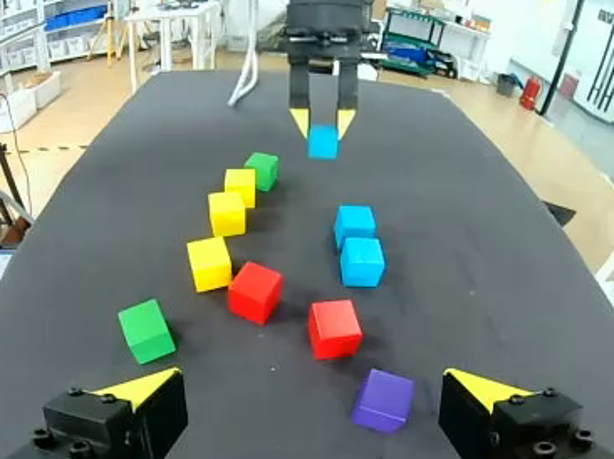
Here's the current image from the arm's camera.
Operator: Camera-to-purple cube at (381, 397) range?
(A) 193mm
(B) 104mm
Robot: (A)
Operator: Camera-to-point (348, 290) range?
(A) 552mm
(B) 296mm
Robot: (B)
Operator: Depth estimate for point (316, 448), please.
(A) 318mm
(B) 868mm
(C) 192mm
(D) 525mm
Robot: (C)
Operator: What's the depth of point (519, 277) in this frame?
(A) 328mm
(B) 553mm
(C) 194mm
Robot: (A)
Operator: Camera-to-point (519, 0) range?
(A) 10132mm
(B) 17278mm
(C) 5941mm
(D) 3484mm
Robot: (D)
